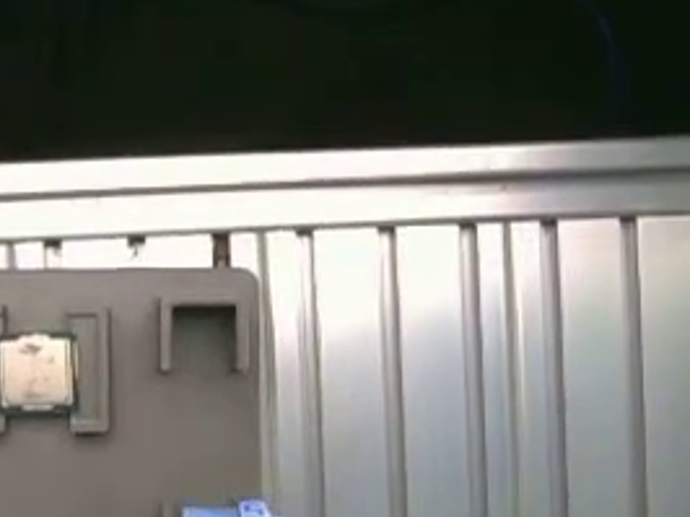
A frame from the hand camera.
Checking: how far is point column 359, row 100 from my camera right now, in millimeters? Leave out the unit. 1366
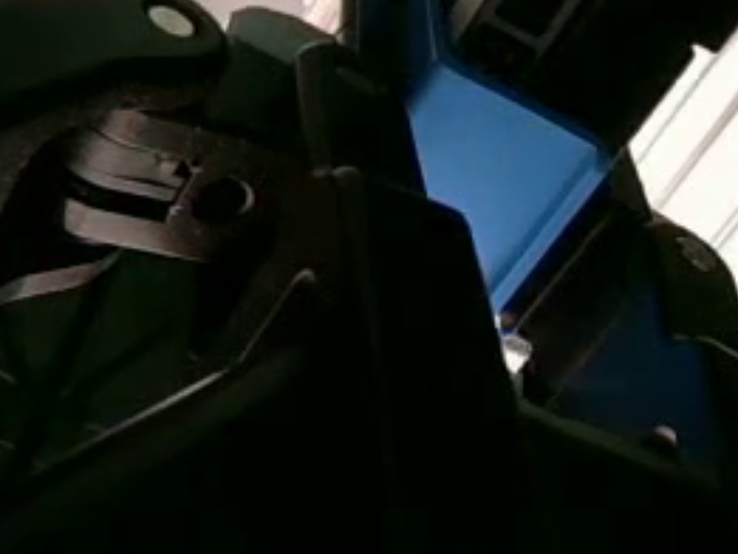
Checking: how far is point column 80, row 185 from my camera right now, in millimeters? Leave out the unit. 105
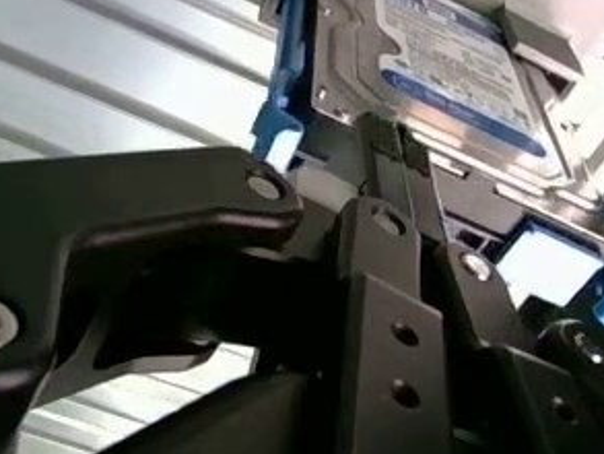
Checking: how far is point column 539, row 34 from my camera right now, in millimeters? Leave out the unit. 330
